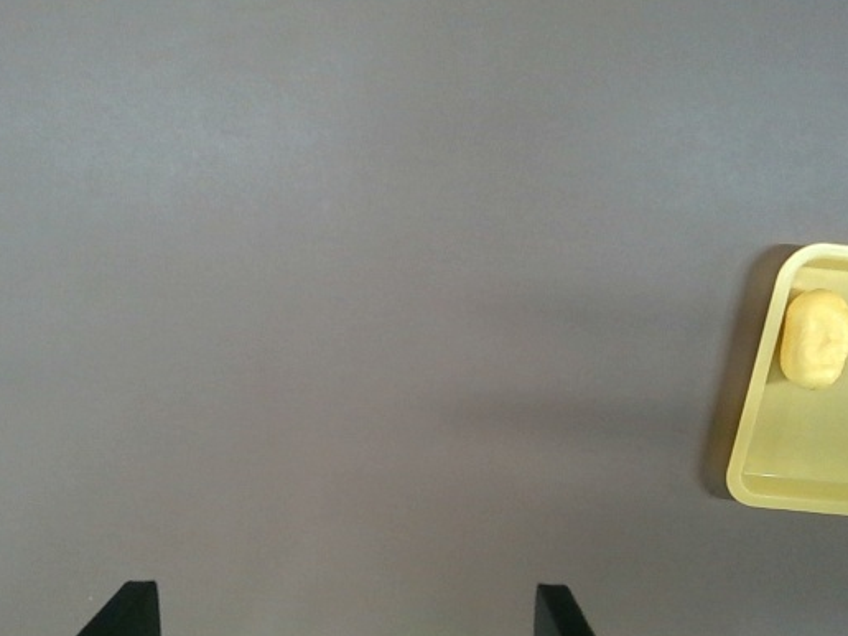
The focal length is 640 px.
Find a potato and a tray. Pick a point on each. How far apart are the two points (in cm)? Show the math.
Potato: pixel (819, 336), depth ≈ 59.2 cm
Tray: pixel (756, 458), depth ≈ 63.9 cm
Difference across the image ≈ 12.4 cm
Depth difference = 63.9 − 59.2 = 4.7 cm
Straight-line distance = √(difference across the image² + depth difference²) = √(12.4² + 4.7²) = 13.3 cm
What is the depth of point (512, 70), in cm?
56.1
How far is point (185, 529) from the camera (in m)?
0.691
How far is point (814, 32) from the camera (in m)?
0.542
